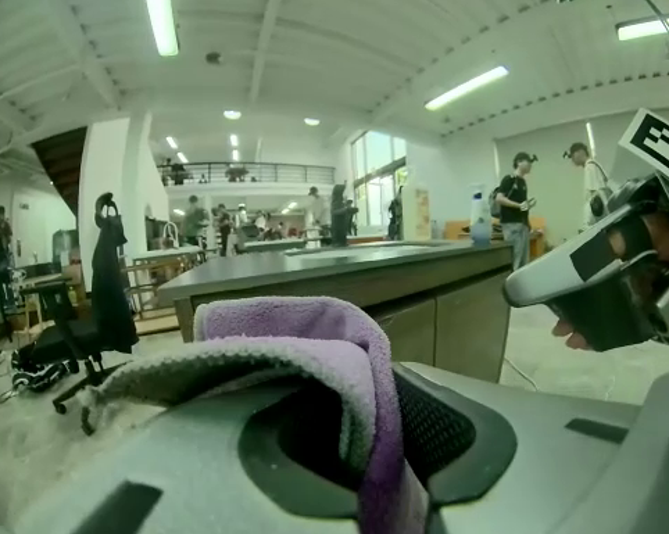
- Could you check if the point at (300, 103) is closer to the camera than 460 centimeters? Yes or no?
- yes
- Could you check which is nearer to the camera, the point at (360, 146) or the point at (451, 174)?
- When the point at (360, 146) and the point at (451, 174) are compared by distance to the camera, the closer is the point at (451, 174).
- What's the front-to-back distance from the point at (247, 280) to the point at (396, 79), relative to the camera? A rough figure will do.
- The range offset of the point at (396, 79) beyond the point at (247, 280) is 195 centimeters.
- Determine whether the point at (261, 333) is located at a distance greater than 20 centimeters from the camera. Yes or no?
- no
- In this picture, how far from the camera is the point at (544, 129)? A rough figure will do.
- The depth of the point at (544, 129) is 205 centimeters.
